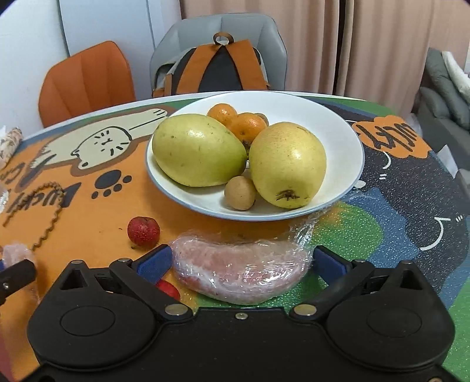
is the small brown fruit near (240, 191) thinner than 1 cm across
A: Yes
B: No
B: No

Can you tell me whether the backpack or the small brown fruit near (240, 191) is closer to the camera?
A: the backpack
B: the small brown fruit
B: the small brown fruit

